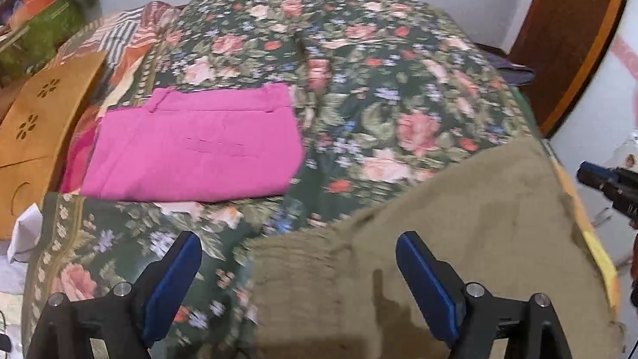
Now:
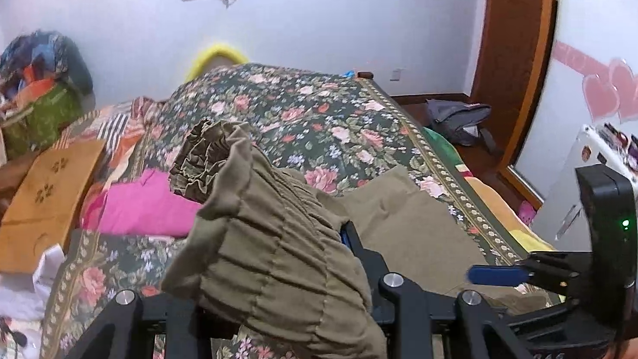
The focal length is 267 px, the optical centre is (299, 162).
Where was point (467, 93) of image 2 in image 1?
[506, 50]
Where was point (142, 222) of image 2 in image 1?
[151, 178]
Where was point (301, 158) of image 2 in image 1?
[394, 95]
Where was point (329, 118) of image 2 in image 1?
[417, 46]
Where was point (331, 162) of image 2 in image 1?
[432, 107]
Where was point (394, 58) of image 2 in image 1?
out of view
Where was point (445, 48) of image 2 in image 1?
[493, 0]
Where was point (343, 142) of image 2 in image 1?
[441, 82]
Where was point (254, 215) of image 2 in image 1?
moved
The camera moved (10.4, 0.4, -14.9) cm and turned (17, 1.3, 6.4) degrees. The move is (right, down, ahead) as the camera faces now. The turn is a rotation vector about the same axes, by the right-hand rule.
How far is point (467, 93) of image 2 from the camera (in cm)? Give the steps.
Same point in image 1: (506, 50)
Lens distortion: too large to triangulate
Depth by eye ≈ 210.8 cm
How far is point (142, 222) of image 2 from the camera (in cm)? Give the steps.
Same point in image 1: (151, 178)
Lens distortion: too large to triangulate
Depth by eye ≈ 36.6 cm
